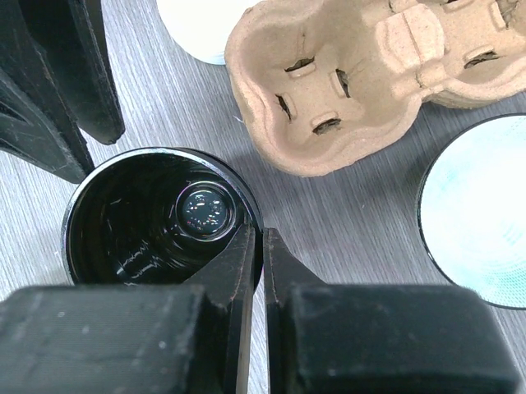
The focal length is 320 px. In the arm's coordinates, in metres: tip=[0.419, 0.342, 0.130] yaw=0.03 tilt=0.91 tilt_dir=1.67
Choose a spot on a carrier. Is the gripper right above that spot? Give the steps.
Carrier: pixel (329, 82)
Where the gripper would land: (258, 235)
Offset right in the picture ≈ 0.040 m
Offset up in the picture ≈ 0.100 m
Picture right, in the arm's axes = (cos(yaw), sin(yaw)) = (cos(0.03), sin(0.03)) = (1.000, 0.030)
Picture up, in the arm's axes = (-sin(yaw), cos(yaw)) = (-0.030, 1.000)
Move = offset right · picture right + offset up · picture up = 0.040 · (1.000, 0.030) + 0.100 · (-0.030, 1.000) = (0.037, 0.101) m
Goal = tip + move = (0.419, 0.342) + (0.037, 0.101) = (0.456, 0.443) m
Distance to move = √(0.037² + 0.101²) = 0.108 m
Lined up (within 0.02 m)? 0.108 ≥ 0.02, so no
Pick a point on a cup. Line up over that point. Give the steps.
Cup: pixel (123, 230)
Where the gripper would land: (258, 235)
Offset right in the picture ≈ -0.074 m
Offset up in the picture ≈ 0.000 m
Picture right, in the arm's axes = (cos(yaw), sin(yaw)) = (cos(0.03), sin(0.03)) = (1.000, 0.030)
Picture up, in the arm's axes = (-sin(yaw), cos(yaw)) = (-0.030, 1.000)
Move = offset right · picture right + offset up · picture up = -0.074 · (1.000, 0.030) + 0.000 · (-0.030, 1.000) = (-0.074, -0.002) m
Goal = tip + move = (0.419, 0.342) + (-0.074, -0.002) = (0.345, 0.340) m
Distance to move = √((-0.074)² + (-0.002)²) = 0.074 m
Already lined up (within 0.02 m)? 0.074 ≥ 0.02, so no
